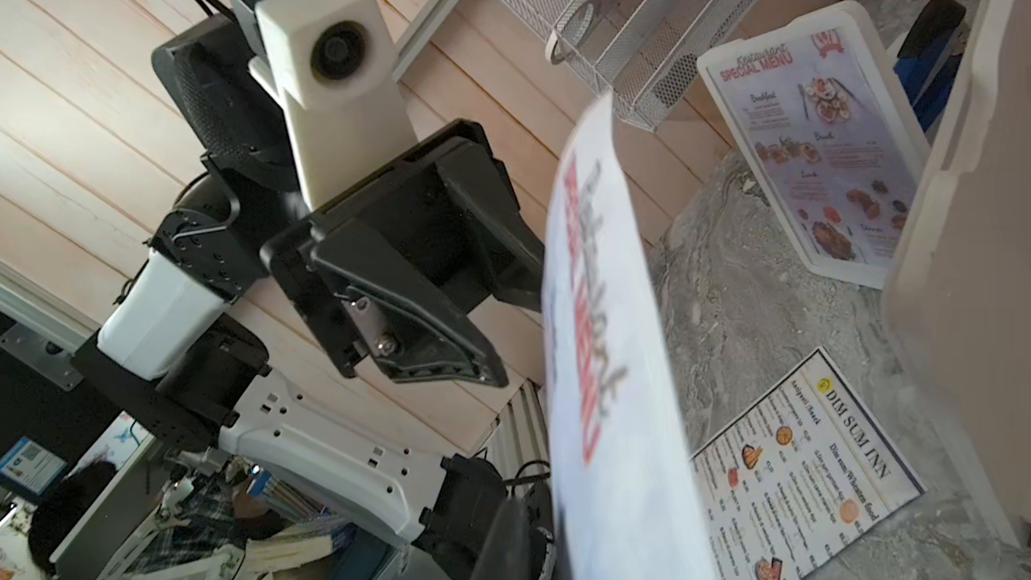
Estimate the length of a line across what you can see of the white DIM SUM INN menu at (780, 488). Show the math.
Physical size: about 12.9 cm
Opposite edges: (731, 422), (831, 556)
Apparent size = sqrt((831 - 731)^2 + (556 - 422)^2) = 167 px
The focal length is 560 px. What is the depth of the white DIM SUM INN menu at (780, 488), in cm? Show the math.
Distance = focal length * physical size / apparent size = 560 * 12.9 / 167 = 43.3 cm
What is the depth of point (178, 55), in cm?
23.7
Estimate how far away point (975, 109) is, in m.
0.22
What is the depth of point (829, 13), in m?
0.34
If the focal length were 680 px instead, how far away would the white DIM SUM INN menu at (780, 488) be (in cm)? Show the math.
Distance = focal length * physical size / apparent size = 680 * 12.9 / 167 = 52.5 cm
